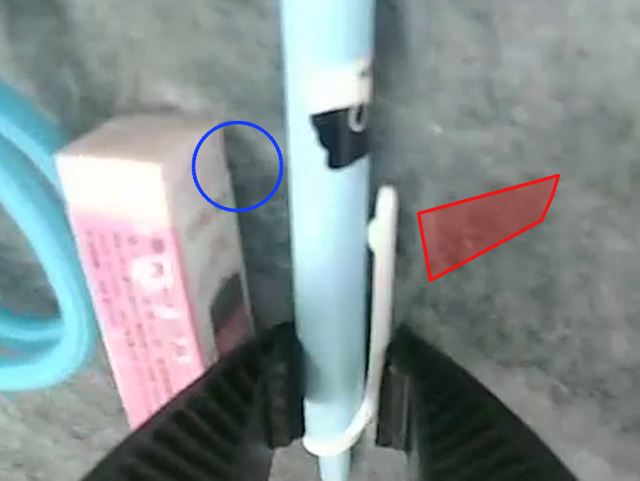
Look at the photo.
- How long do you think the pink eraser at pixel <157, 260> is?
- ~1.5 inches
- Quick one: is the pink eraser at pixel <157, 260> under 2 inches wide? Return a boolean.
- true
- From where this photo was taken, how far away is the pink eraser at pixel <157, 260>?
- ~3.9 inches
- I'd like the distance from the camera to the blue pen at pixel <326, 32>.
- ~3.3 inches
